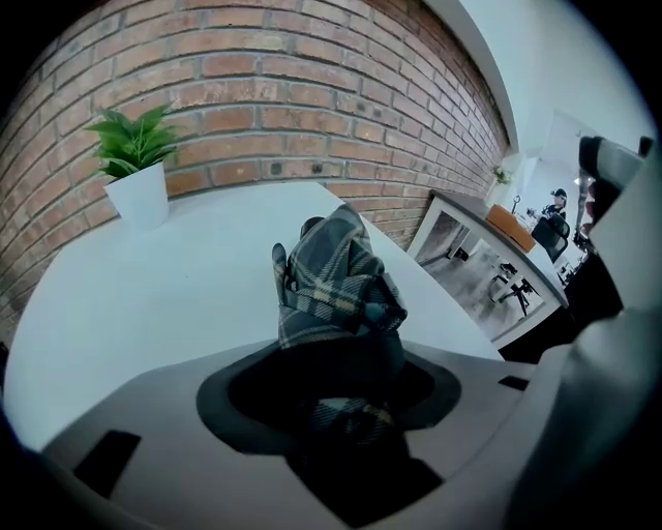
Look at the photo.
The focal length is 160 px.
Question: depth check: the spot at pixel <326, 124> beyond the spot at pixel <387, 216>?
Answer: Nope

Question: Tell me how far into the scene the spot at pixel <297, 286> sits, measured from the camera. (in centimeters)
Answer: 9.4

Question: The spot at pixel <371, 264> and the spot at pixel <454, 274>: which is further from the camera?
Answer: spot at pixel <454, 274>

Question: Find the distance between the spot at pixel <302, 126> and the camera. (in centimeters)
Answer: 30.5

